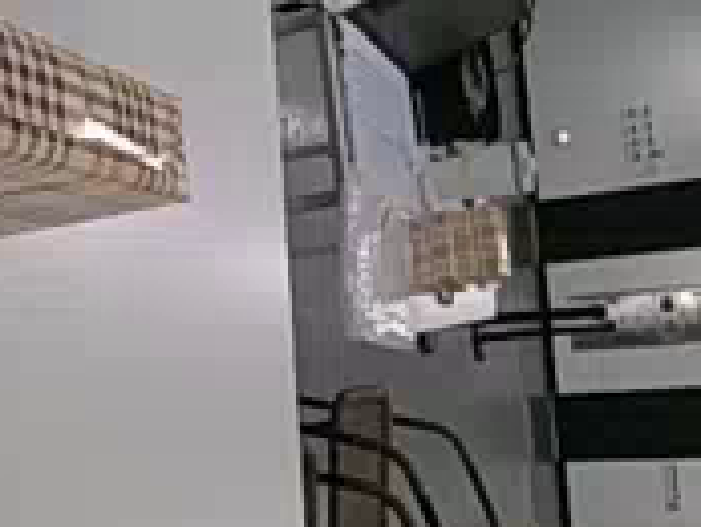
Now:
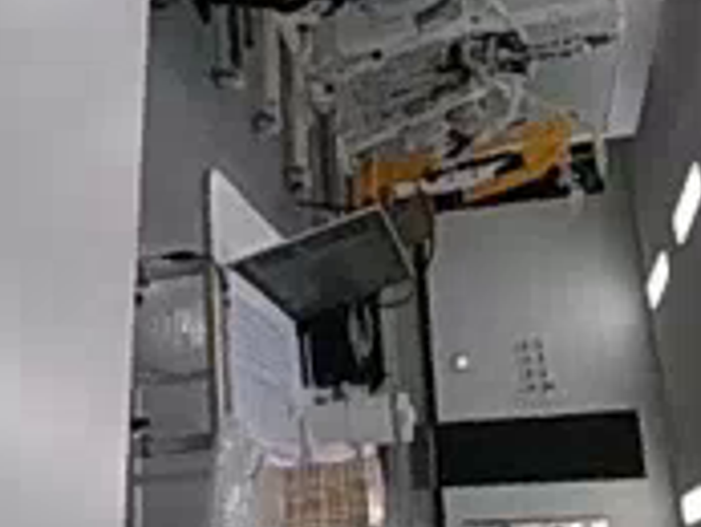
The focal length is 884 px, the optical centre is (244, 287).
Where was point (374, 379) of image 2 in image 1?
[490, 132]
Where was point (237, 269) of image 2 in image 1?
[349, 17]
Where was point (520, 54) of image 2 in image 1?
out of view
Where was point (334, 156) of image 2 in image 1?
out of view
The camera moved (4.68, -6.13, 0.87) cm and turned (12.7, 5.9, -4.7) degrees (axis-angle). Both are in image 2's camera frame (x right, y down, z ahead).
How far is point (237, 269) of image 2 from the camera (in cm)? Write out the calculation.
Match in image 1: (349, 17)
Lens distortion: small
Without the rotation = (349, 17) rotated by (-12.7, -5.9, 4.7) degrees = (268, 227)
Disparity in y = 227 - 269 = -42 px
Pixels from centre = 227 - 287 = -60 px
Depth = (focal length · move down - pixels from centre · move ahead) / disparity = (884 · (-6.13) - (-60) · 0.87) / (-42) = (-5418.92 - (-52.2)) / (-42) = -5366.72 / (-42) = 127.8 cm
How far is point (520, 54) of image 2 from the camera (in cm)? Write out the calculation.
Match in image 1: out of view, so can't triangulate
Depth ≈ 417.5 cm
